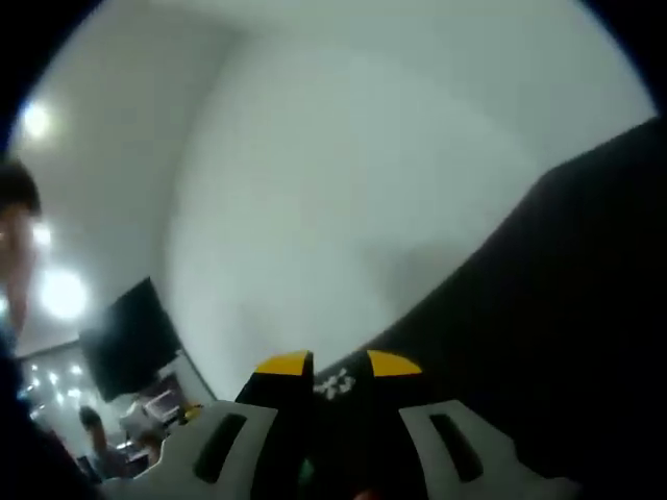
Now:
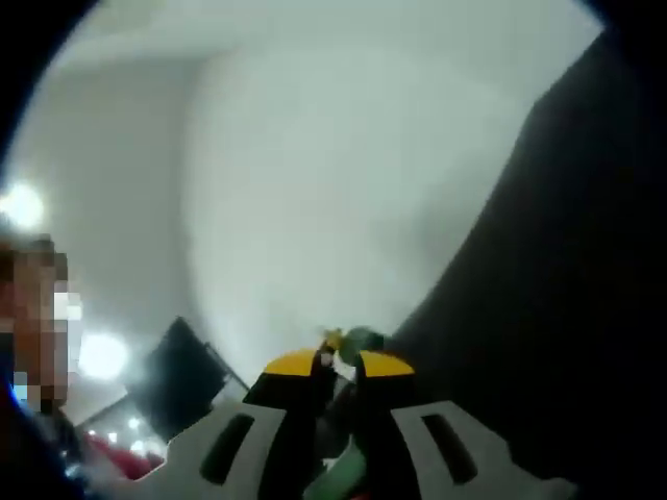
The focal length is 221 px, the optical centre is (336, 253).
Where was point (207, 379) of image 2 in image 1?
[160, 348]
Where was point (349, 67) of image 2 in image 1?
[386, 80]
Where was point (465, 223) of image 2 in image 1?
[453, 260]
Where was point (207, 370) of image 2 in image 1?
[162, 339]
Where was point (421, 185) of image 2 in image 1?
[421, 213]
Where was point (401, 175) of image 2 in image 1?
[405, 198]
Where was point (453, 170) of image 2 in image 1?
[456, 207]
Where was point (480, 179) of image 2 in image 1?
[480, 223]
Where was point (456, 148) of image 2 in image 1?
[465, 187]
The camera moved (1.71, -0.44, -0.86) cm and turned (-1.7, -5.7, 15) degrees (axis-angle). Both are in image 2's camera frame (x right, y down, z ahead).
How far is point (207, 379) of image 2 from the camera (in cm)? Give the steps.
Match in image 1: (160, 348)
Lens distortion: too large to triangulate
Depth by eye ≈ 68.9 cm
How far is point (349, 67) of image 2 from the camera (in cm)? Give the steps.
Match in image 1: (386, 80)
Lens distortion: too large to triangulate
Depth by eye ≈ 44.9 cm
